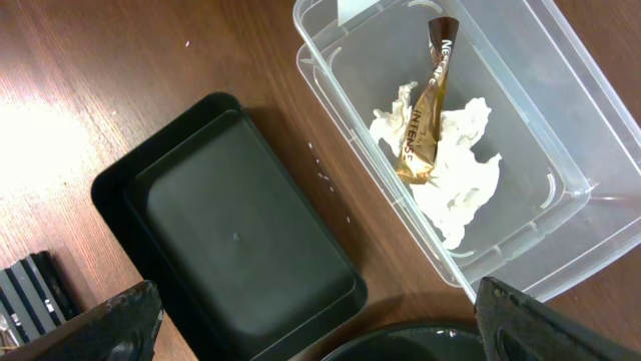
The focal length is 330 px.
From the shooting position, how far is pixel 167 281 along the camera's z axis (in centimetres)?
36.3

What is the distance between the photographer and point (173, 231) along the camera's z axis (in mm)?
371

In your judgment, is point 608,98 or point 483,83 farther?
point 483,83

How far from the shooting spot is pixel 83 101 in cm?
38.0

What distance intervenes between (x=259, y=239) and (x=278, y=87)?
17.4cm

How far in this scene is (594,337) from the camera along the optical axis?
0.061 m

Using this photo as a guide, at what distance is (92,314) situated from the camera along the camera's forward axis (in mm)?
71

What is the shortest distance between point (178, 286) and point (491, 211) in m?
0.361

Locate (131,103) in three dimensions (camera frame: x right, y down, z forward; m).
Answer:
(-0.222, -0.091, 0.378)

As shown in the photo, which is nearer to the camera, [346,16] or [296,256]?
[346,16]

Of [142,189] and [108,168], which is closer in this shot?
[108,168]

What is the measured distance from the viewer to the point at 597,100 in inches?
10.75

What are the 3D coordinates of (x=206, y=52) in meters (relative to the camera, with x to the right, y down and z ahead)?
(-0.133, -0.150, 0.376)

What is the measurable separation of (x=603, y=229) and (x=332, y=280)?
26.2cm

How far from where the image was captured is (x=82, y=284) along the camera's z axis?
37.5cm

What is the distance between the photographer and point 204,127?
1.215ft

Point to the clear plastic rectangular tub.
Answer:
(521, 110)

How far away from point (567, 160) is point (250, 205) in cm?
35.2
